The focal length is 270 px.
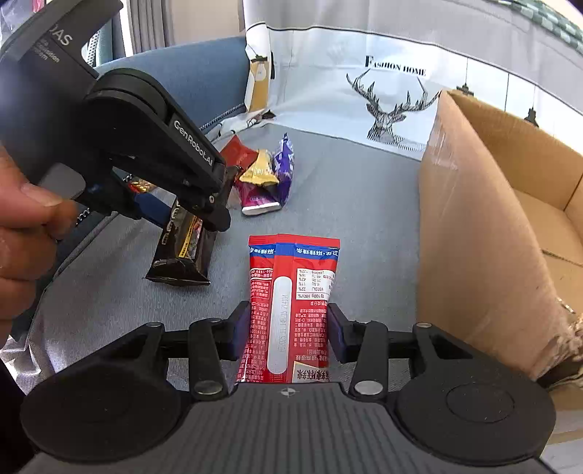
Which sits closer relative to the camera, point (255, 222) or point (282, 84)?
point (255, 222)

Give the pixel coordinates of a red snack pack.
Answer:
(292, 303)

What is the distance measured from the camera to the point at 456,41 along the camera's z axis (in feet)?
1.183

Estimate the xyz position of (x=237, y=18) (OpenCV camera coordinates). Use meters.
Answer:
(-0.163, -0.716, 0.626)

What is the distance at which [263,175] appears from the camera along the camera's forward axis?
27.1 centimetres

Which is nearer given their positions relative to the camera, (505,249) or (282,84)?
(505,249)

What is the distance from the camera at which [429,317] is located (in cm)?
16.5

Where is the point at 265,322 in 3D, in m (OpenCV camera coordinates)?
(-0.012, 0.039, 0.133)

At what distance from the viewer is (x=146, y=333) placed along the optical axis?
3.22 inches

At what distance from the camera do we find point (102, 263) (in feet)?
0.719

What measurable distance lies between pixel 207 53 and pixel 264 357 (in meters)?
0.464

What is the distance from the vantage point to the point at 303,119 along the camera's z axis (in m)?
0.483

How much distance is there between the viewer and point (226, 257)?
234mm

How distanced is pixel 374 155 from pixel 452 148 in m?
0.199

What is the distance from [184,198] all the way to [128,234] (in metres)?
0.133

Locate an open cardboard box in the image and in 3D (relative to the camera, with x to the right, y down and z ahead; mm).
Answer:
(510, 219), at (94, -11, 87)

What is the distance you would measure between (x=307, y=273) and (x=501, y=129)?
0.338 meters

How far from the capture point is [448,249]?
6.33 inches

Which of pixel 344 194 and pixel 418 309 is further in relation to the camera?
pixel 344 194
